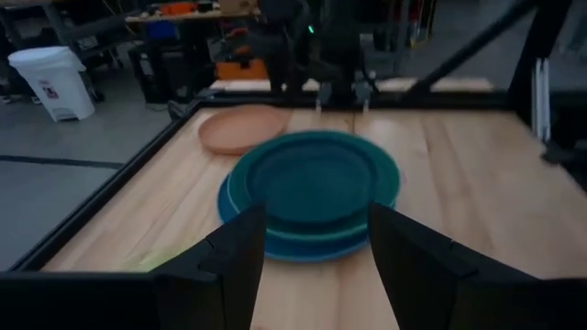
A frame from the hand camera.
> In order to align with the blue plate near (x=284, y=250), should the arm translate left or right?
Left.
> How far should I advance the hand so its fingertips are level with the blue plate near (x=284, y=250) (cm)?
21.2 cm.
